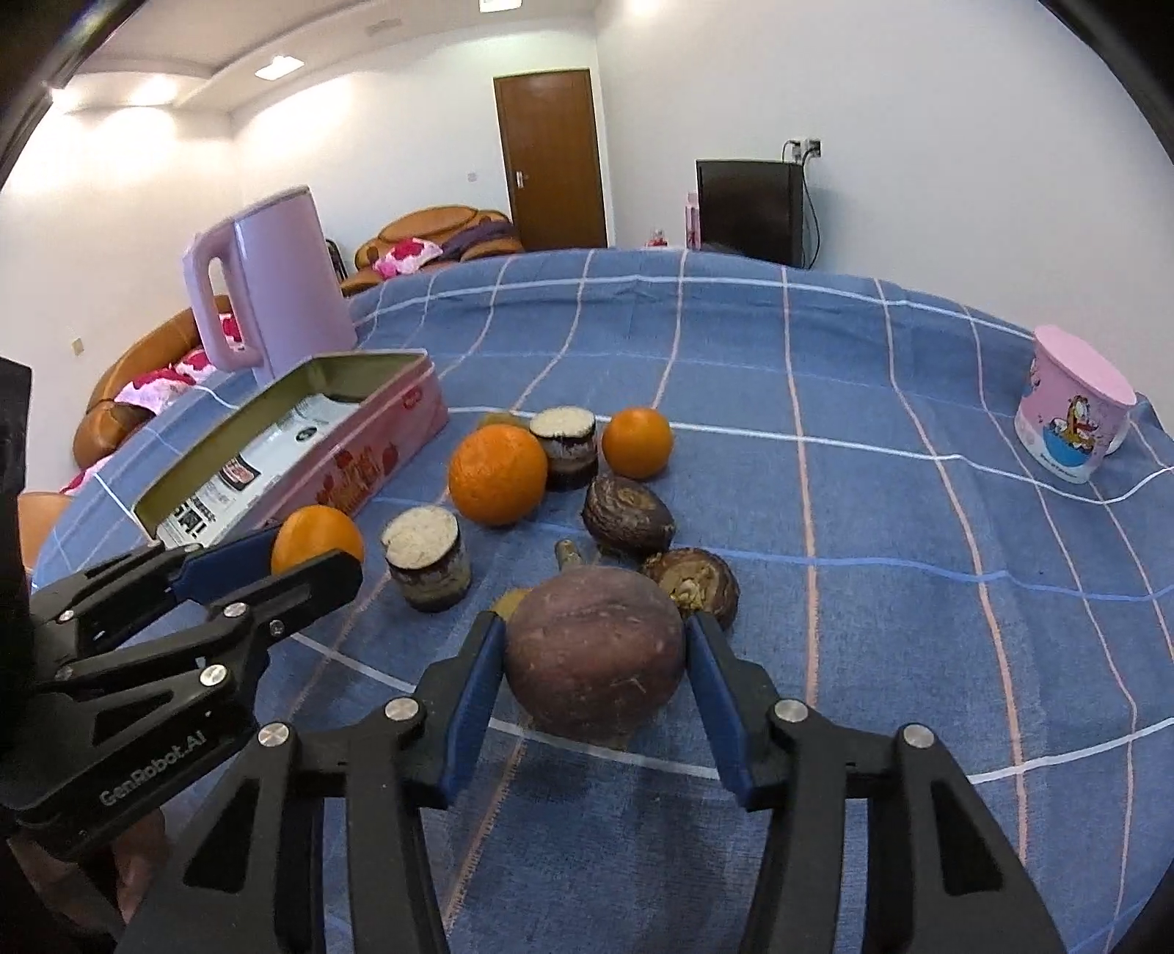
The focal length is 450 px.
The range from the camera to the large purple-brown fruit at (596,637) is 9.8 centimeters.
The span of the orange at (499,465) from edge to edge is 4.4 centimeters.
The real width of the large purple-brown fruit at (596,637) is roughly 4.4 centimeters.
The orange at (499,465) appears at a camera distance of 18.5 centimeters.
